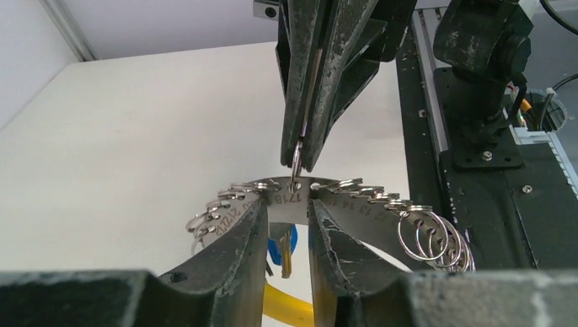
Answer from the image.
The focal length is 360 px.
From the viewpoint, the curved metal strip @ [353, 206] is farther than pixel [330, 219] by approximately 29 mm.
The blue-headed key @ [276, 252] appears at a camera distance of 173 mm.
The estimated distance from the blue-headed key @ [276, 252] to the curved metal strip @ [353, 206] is 48 mm.
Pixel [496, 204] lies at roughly 363 mm from the camera.
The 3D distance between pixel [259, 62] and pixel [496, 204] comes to 450 mm.
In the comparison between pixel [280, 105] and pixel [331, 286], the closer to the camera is pixel [331, 286].
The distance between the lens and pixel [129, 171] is 513 mm.
